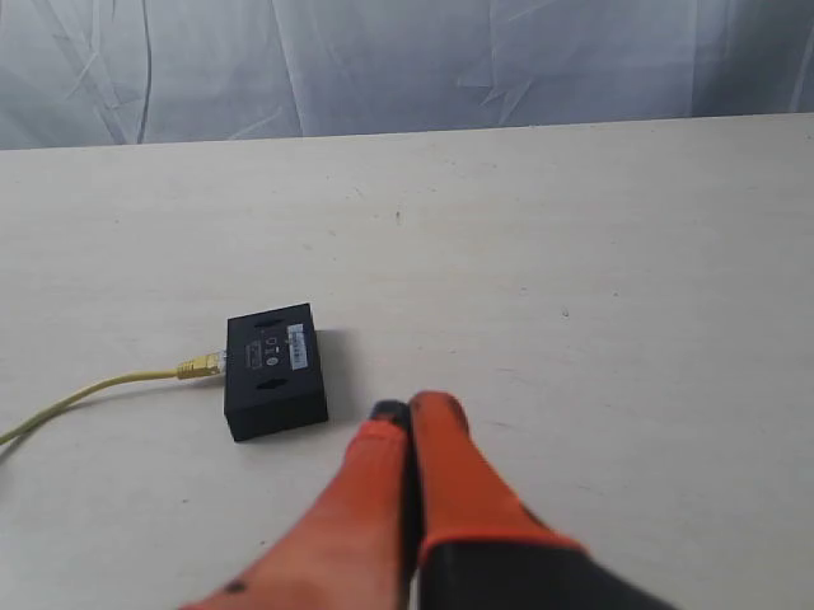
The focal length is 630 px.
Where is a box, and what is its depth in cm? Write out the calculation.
Position in the image: (274, 369)
Endpoints: (224, 382), (321, 363)
Apparent size = sqrt((321 - 224)^2 + (382 - 363)^2) = 99 px
Actual size ≈ 5.5 cm
Distance = focal length * actual size / apparent size = 630 * 5.5 / 99 = 35.0 cm
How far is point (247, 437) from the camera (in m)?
0.35
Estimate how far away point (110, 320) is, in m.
0.45
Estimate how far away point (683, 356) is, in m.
0.37
